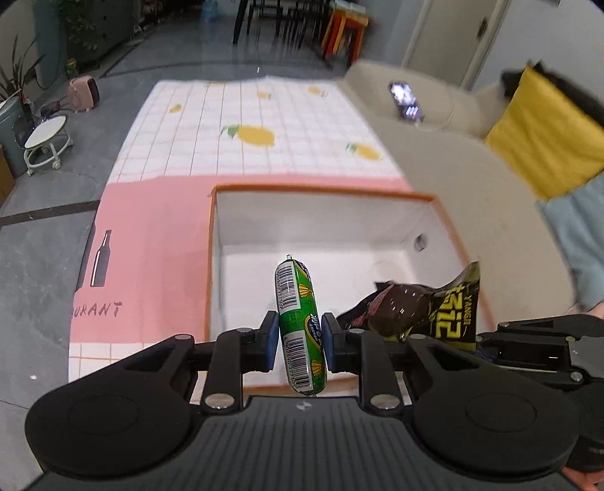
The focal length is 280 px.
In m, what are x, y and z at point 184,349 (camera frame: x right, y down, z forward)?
(-0.039, 0.032, 0.082)

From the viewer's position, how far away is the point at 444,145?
718 millimetres

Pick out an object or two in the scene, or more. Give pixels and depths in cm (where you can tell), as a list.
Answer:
- pink band (151, 246)
- phone (406, 102): 77.1 cm
- green sausage stick (298, 320): 13.4 cm
- checked tablecloth (244, 125): 57.1 cm
- beige sofa (471, 181): 62.9 cm
- orange box (325, 189): 32.2 cm

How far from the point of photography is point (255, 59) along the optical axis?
2005 millimetres

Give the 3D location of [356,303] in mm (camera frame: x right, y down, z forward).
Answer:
(70, 69, 368)

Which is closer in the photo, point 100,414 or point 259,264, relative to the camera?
point 100,414

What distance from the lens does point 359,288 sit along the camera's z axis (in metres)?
0.381

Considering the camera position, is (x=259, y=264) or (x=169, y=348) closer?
(x=169, y=348)

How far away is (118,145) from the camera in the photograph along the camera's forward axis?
1.059 m

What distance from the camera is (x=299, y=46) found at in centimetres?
248.4

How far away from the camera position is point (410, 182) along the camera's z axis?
1.877 feet

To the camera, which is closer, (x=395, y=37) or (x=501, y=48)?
(x=501, y=48)

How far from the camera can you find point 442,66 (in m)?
1.970

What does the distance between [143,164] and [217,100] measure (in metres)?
0.295

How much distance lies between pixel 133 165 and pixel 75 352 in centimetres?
35.1

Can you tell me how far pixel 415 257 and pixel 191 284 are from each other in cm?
32.4

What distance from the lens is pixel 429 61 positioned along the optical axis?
193.2 centimetres

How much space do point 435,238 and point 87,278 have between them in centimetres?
49.2
